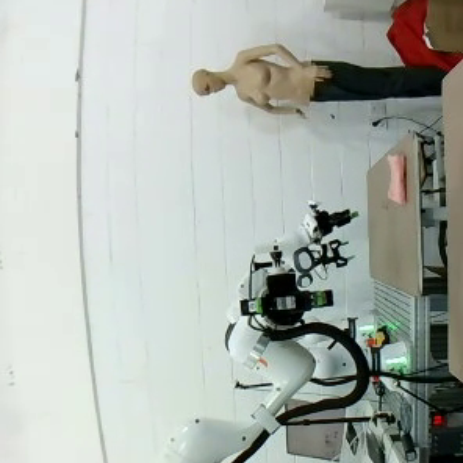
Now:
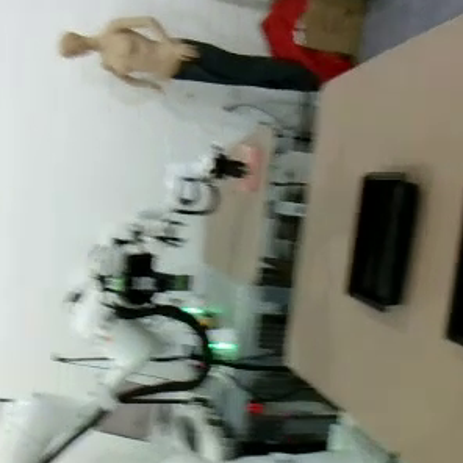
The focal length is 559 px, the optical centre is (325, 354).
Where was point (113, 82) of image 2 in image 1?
[252, 113]
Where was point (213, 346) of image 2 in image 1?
[387, 361]
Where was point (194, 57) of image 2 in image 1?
[328, 77]
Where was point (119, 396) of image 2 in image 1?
[278, 417]
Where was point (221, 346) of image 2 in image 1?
[395, 360]
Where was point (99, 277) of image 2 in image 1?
[243, 302]
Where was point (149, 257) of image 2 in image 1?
[292, 277]
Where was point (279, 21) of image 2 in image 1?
[405, 28]
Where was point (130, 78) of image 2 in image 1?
[270, 107]
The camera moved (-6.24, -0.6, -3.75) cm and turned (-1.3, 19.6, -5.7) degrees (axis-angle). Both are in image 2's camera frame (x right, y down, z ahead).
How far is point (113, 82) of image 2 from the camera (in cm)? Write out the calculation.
Same point in image 1: (252, 113)
Lens distortion: too large to triangulate
Depth by eye ≈ 318.4 cm
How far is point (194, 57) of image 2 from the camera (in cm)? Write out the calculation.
Same point in image 1: (328, 77)
Lens distortion: too large to triangulate
Depth by eye ≈ 283.3 cm
